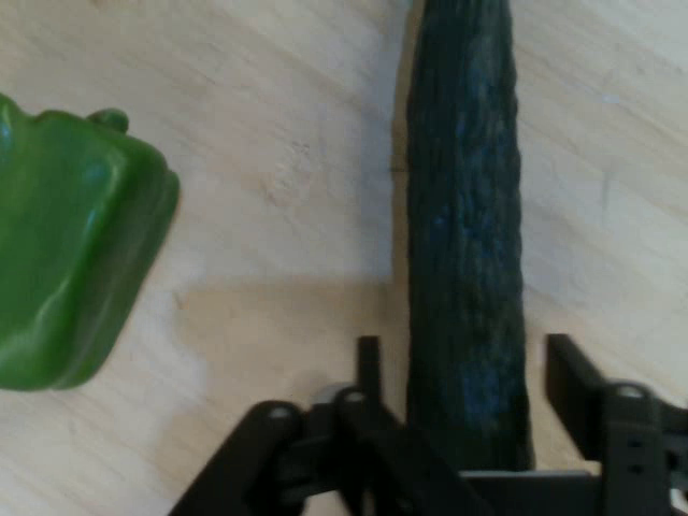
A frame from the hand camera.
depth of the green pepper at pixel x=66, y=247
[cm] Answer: approx. 17 centimeters
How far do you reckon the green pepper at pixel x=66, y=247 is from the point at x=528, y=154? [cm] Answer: approx. 15 centimeters
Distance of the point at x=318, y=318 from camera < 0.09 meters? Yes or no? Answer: no
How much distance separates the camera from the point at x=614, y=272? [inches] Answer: approx. 9 inches
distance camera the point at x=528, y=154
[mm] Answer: approx. 223 millimeters
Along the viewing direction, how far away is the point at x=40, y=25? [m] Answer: approx. 0.23 meters
